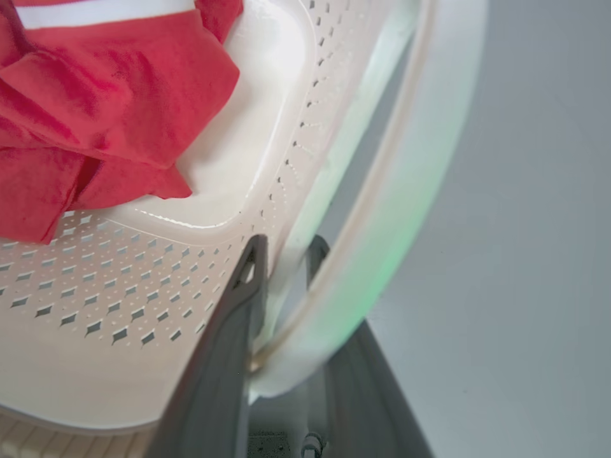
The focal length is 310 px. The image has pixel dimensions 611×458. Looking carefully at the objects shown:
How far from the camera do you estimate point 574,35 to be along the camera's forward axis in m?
0.28

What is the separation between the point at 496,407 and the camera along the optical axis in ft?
1.18

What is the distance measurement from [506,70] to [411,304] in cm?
23.6

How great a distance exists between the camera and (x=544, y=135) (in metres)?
0.30

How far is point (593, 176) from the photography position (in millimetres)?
309

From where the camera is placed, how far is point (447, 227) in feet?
1.05

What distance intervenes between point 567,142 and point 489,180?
0.251 ft

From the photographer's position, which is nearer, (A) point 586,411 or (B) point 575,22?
(B) point 575,22

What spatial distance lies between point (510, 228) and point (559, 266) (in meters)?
0.07

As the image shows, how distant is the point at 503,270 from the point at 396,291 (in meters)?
0.11

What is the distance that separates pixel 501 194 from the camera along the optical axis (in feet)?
1.03

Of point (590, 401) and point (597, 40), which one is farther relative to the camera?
point (590, 401)

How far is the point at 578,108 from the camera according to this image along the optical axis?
0.971 feet

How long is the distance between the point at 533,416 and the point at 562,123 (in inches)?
12.30

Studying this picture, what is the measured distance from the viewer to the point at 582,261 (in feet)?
1.07

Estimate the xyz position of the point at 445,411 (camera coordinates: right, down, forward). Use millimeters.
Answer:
(155, 203, 359)

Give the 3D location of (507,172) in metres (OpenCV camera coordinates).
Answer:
(0.191, -0.054, 0.311)

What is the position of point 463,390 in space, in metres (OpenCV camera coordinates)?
(0.171, 0.176, 0.354)

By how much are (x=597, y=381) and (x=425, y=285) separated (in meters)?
0.22

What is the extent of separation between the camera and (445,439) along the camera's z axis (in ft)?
1.20
